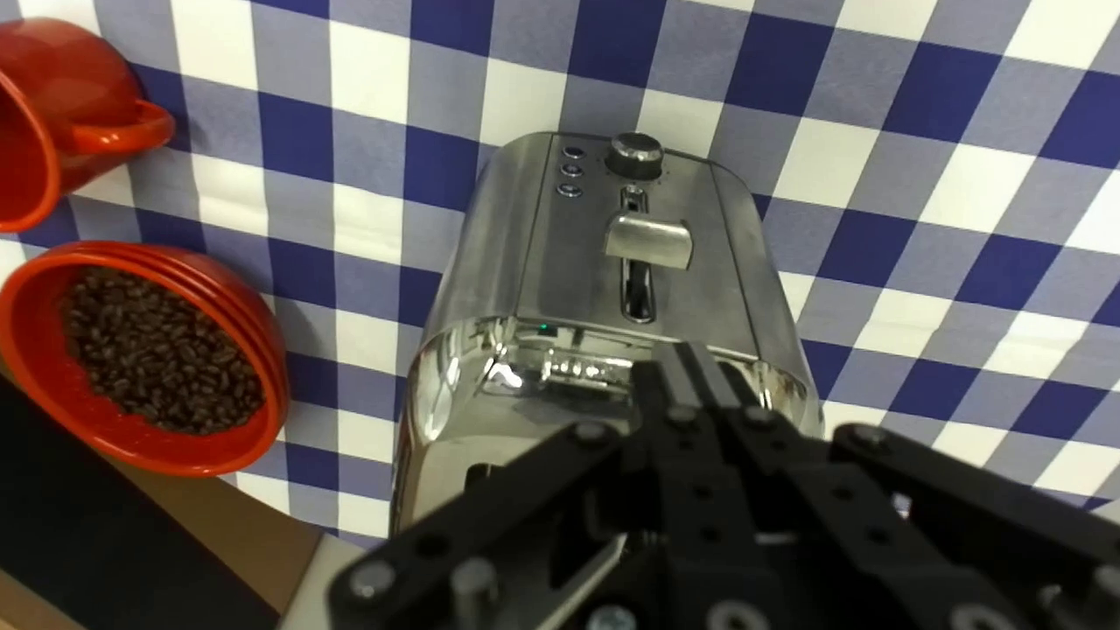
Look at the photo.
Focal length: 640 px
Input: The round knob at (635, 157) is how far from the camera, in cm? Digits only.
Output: 29
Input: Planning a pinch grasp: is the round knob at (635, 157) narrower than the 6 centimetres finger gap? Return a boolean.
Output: true
